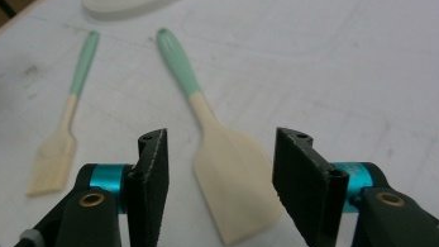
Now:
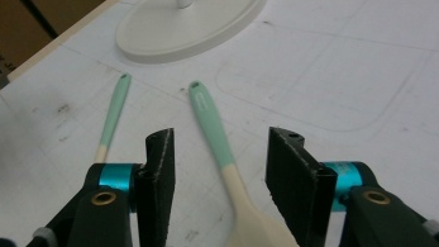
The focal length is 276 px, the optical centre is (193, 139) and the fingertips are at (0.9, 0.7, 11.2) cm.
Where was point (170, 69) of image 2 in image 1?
[137, 22]
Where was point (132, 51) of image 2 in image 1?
[99, 9]
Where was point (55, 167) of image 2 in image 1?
[24, 122]
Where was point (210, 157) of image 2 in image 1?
[178, 91]
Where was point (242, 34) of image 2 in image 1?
out of view
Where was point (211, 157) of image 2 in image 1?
[179, 90]
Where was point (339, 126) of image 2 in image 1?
[298, 50]
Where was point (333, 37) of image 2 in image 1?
out of view
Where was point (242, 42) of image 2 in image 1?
out of view
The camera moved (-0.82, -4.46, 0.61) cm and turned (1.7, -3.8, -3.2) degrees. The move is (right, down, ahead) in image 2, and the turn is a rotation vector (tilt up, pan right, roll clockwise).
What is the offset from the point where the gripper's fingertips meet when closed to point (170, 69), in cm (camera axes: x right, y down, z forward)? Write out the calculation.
In image 1: (137, 22)
Lens distortion: small
With the camera's turn undone = (137, 22) rotated by (-1.7, 3.8, 3.2) degrees = (163, 30)
Disparity in y = 30 - 69 = -39 px
Pixels from centre = 30 - 139 = -109 px
Depth = (focal length * move down - pixels from centre * move ahead) / disparity = (276 * (-4.46) - (-109) * 0.61) / (-39) = (-1230.96 - (-66.49)) / (-39) = -1164.47 / (-39) = 29.9 cm
Right of the camera = (x - centre x) * depth / focal length = (170 - 193) * 29.9 / 276 = -2.5 cm
Down from the camera = (y - centre y) * depth / focal length = (69 - 139) * 29.9 / 276 = -7.6 cm
Offset = (right, down, depth) - fingertips = (-2.5, -7.6, 29.9) - (0.9, 0.7, 11.2) = (-3.4, -8.3, 18.7) cm
Between the fingers? no
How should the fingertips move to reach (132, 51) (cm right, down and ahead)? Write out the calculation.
In image 1: (99, 9)
Lens distortion: small
With the camera's turn undone = (99, 9) rotated by (-1.7, 3.8, 3.2) degrees = (127, 17)
Disparity in y = 17 - 51 = -34 px
Pixels from centre = 17 - 139 = -122 px
Depth = (focal length * move down - pixels from centre * move ahead) / disparity = (276 * (-4.46) - (-122) * 0.61) / (-34) = (-1230.96 - (-74.42)) / (-34) = -1156.54 / (-34) = 34.0 cm
Right of the camera ≈ -7.7 cm
Down from the camera ≈ -11.0 cm
Offset = (right, down, depth) - fingertips = (-7.7, -11.0, 34.0) - (0.9, 0.7, 11.2) = (-8.6, -11.7, 22.8) cm
Between the fingers? no
